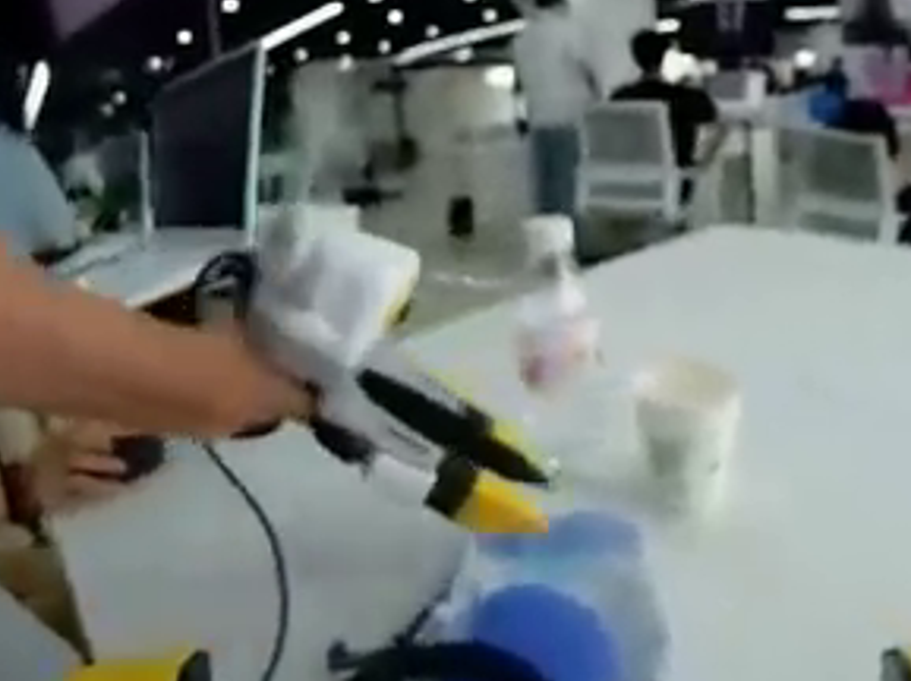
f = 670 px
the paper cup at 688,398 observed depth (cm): 42.0
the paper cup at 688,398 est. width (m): 0.058
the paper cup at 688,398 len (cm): 10.1
